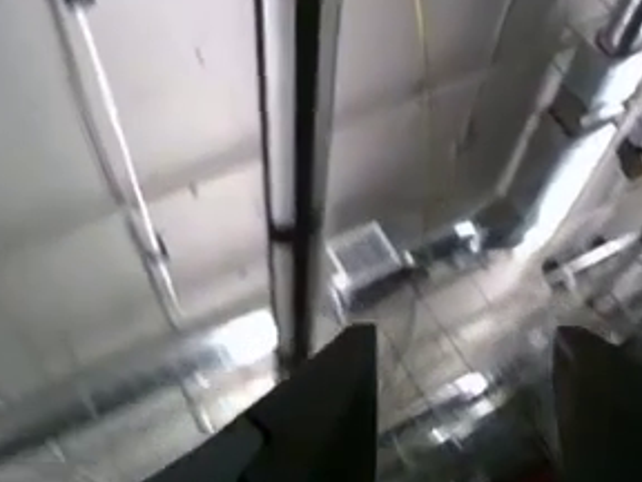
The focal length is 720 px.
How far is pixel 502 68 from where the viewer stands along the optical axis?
3.790 m

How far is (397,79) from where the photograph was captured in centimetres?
346.5

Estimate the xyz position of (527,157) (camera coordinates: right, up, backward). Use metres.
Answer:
(1.449, 0.586, -4.930)

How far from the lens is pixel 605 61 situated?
12.861 feet

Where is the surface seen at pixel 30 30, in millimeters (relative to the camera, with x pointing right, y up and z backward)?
(-861, 632, -2245)

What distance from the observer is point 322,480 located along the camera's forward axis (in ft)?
0.223

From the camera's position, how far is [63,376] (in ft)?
13.551

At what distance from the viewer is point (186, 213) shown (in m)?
3.338

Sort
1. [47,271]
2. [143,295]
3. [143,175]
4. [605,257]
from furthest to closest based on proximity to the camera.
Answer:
[605,257] → [143,295] → [47,271] → [143,175]

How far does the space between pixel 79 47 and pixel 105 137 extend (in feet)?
1.442

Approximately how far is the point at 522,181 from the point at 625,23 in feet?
5.121

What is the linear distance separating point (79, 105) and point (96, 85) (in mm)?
103

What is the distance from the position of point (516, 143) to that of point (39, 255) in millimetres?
2908

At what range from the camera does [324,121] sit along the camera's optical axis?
206.2cm

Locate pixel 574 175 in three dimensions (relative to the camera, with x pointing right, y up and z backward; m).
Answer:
(1.733, 0.451, -4.779)

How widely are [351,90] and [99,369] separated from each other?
2.094 m

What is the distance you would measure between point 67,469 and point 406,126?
10.117 feet

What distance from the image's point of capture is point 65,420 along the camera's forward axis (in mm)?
4023

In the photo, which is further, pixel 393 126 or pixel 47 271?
pixel 393 126

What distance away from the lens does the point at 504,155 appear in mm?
4646

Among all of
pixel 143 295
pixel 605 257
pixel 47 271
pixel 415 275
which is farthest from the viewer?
pixel 605 257
